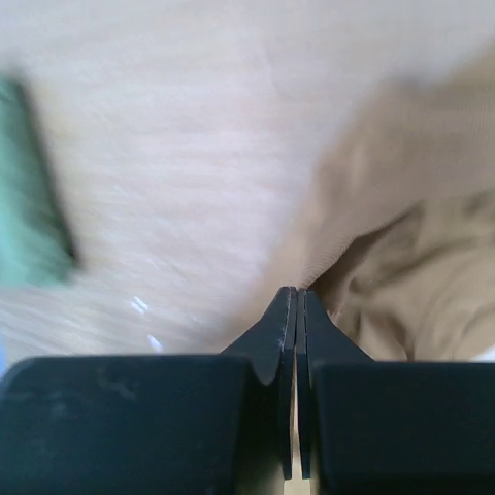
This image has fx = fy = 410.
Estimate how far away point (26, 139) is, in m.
0.386
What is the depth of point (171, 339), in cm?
38.0
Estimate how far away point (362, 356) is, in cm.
8.6
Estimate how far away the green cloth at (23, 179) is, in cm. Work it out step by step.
True span ≈ 18.7 cm
Endpoints: (23, 92), (23, 285)
Span in the image = 285 − 92 = 193 px
Depth = focal length × true span / span in the image = 410 × 18.7 / 193 = 39.7 cm
